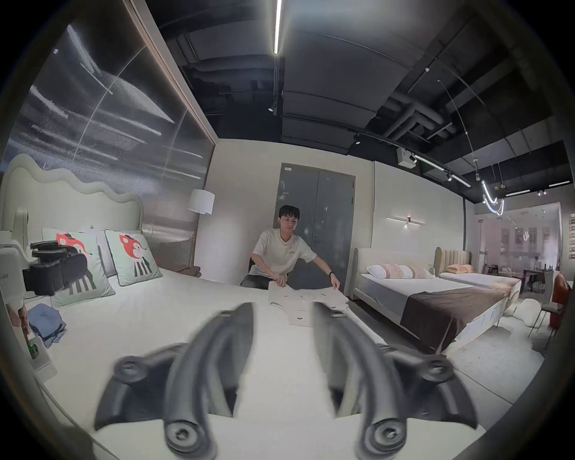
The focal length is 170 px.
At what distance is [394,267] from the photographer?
2.471 metres

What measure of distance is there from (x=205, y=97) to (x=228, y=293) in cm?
390.9

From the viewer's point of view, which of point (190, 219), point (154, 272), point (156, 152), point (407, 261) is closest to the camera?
point (154, 272)

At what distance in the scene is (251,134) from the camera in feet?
9.680

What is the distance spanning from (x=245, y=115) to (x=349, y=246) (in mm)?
3374

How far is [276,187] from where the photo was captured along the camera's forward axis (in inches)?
115.27

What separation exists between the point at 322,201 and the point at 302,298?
2.134m

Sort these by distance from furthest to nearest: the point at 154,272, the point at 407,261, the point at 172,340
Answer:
the point at 407,261, the point at 154,272, the point at 172,340

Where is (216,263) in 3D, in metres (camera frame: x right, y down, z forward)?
(-1.207, 0.561, 2.722)

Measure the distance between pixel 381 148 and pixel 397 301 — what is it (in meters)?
3.184

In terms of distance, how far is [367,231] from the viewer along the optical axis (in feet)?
9.861

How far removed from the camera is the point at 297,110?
204.3cm

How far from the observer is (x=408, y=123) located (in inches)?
91.50

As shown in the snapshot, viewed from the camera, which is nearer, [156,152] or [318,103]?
[156,152]

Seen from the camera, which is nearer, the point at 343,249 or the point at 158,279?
the point at 158,279

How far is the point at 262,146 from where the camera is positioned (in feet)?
9.672

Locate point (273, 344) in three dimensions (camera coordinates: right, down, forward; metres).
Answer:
(-0.057, 0.451, 0.576)

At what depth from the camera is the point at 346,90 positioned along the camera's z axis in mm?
1510

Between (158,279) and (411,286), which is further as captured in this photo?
(411,286)

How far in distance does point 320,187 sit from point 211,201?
188.0cm

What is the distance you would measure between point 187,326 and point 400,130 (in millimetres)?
4205

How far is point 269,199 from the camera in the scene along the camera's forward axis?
2.906m

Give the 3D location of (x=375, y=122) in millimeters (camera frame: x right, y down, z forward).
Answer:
(1896, -2342, 2876)
